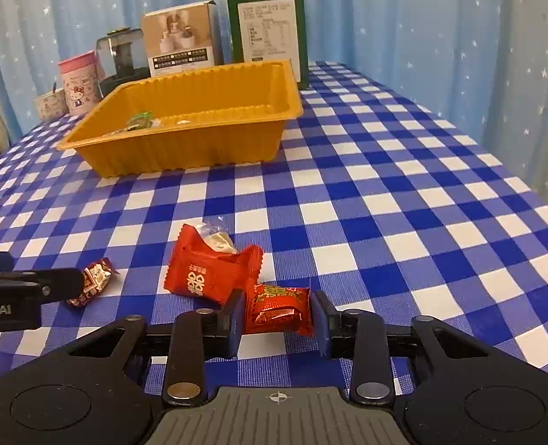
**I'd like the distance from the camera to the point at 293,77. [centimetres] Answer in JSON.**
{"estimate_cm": 36.5}

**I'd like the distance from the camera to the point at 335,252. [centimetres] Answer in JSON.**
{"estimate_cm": 22.8}

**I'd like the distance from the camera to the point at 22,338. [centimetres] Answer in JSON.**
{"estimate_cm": 17.5}

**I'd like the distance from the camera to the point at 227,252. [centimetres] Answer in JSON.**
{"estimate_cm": 20.4}

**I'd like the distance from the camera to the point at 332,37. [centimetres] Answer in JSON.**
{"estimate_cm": 74.8}

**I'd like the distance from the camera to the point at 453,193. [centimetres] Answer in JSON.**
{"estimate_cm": 27.1}

